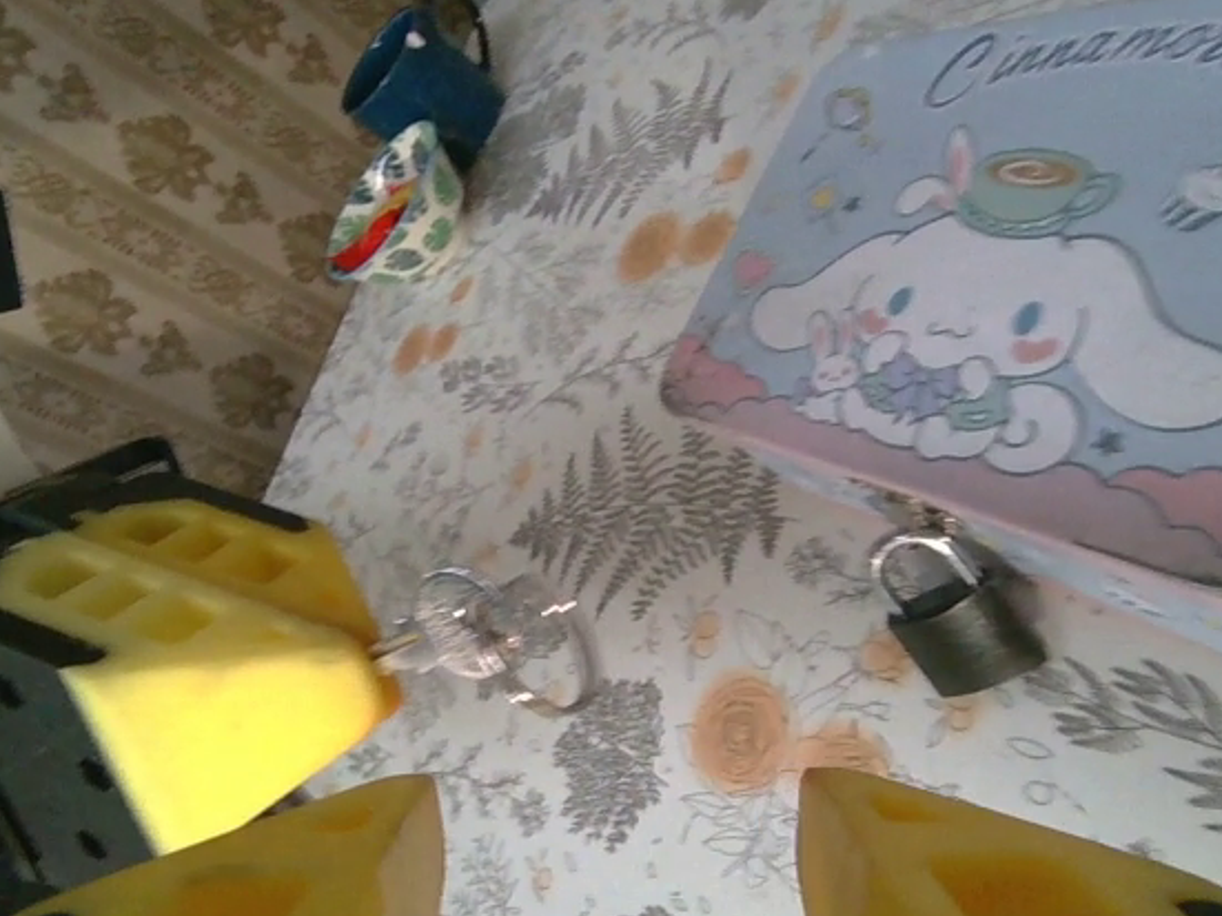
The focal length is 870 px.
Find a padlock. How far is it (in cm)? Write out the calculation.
Position in the image: (961, 630)
Edges: (905, 646), (991, 580)
Span in pixels = √((991 − 905)² + (646 − 580)²) = 108 px
True span ≈ 2.9 cm
Depth = focal length × true span / span in pixels = 870 × 2.9 / 108 = 23.4 cm
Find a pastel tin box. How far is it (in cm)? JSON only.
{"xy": [1010, 293], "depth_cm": 19.6}
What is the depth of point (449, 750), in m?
0.395
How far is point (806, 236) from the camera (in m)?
0.250
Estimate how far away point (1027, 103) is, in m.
0.210
